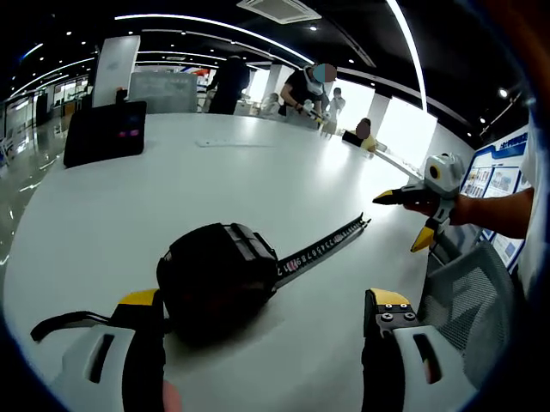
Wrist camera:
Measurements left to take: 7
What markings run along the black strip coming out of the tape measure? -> Numbers and measuring lines
Who's farther from the camera here, the spot located at (326, 246) or the spot located at (219, 276)? -> The spot located at (326, 246).
How far is the spot at (399, 320) from where the picture was taken, in centimetres? -> 6.2 cm.
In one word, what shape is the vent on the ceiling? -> Rectangular
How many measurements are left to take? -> There are 7 measurements left to take.
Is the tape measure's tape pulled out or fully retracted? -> Pulled out
